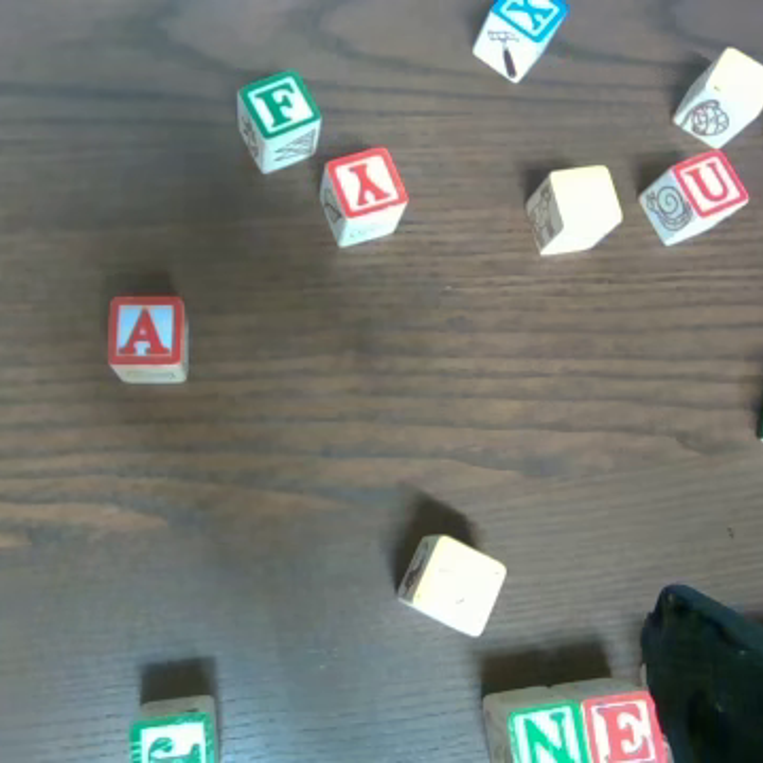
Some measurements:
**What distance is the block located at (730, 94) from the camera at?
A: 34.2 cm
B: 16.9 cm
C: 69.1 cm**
A

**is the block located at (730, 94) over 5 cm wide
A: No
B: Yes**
A

